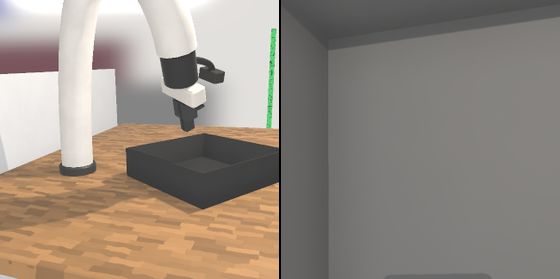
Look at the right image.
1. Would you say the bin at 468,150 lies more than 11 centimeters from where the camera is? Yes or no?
Yes.
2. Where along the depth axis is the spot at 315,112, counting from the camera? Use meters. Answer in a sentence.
The z-distance from the camera to the spot at 315,112 is 0.220 meters.
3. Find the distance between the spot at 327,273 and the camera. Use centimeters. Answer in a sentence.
The spot at 327,273 has a depth from the camera of 21.9 centimeters.
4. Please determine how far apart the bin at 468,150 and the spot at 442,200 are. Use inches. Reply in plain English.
Straight-line distance, the bin at 468,150 to the spot at 442,200: 1.4 inches.
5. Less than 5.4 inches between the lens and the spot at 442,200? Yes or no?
No.
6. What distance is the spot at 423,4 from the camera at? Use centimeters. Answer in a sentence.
The spot at 423,4 appears at a camera distance of 20.0 centimeters.
